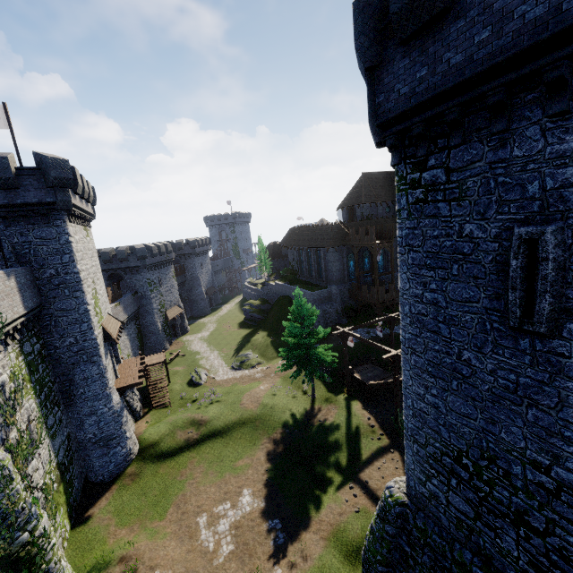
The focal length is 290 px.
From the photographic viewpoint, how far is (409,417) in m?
10.8

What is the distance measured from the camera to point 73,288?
20094 mm

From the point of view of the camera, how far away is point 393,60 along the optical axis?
805 cm

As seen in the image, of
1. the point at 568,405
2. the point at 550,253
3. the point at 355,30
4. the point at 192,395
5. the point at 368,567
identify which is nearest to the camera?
the point at 550,253

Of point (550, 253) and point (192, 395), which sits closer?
point (550, 253)

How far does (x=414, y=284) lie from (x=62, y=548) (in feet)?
77.9

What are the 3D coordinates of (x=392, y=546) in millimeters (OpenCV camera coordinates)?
(4444, 10894, 12000)

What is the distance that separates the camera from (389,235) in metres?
38.5

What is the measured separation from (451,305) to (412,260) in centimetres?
187

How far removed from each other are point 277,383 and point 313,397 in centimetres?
450

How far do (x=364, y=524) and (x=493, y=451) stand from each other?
1186cm

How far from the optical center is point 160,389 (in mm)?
31984

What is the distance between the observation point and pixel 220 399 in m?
30.1

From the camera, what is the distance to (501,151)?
21.5ft

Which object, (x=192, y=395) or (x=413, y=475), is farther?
(x=192, y=395)

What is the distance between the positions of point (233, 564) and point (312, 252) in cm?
3854

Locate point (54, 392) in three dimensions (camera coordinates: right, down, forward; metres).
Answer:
(-15.91, 7.27, 19.62)

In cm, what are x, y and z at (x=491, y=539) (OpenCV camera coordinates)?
(620, 767, 869)

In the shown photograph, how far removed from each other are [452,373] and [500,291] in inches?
120

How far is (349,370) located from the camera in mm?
28703

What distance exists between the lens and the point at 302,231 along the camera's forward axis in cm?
5191

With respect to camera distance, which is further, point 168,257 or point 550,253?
point 168,257

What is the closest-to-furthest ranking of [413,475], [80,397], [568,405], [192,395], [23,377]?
[568,405], [413,475], [23,377], [80,397], [192,395]
